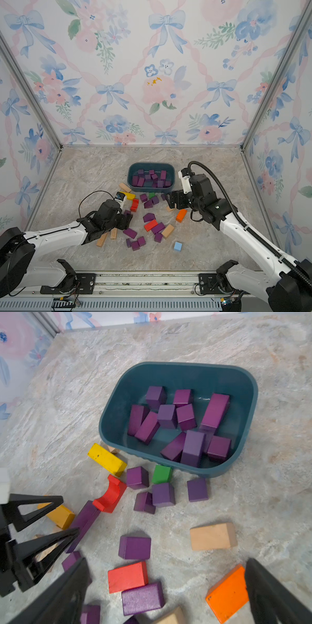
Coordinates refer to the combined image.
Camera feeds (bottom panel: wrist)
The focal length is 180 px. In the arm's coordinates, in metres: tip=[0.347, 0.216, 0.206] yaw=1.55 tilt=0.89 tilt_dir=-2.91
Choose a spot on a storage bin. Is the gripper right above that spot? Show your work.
Storage bin: at (175, 375)
Where the gripper would land: (208, 554)
Offset right in the image ≈ -0.032 m
Offset up in the image ≈ 0.271 m
Image right, in the arm's axes = (cos(yaw), sin(yaw)) = (cos(1.55), sin(1.55)) = (0.021, 1.000)
Image up, in the arm's axes = (-sin(yaw), cos(yaw)) = (-1.000, 0.021)
Move = offset right * image right + offset up * image up = -0.032 * (0.021, 1.000) + 0.271 * (-1.000, 0.021) = (-0.272, -0.026) m
New position = tip + move = (0.347, 0.216) + (-0.272, -0.026) = (0.075, 0.190) m
Distance to move = sqrt((-0.272)^2 + (-0.026)^2) = 0.273 m
Lined up (within 0.02 m)? 0.273 >= 0.02, so no
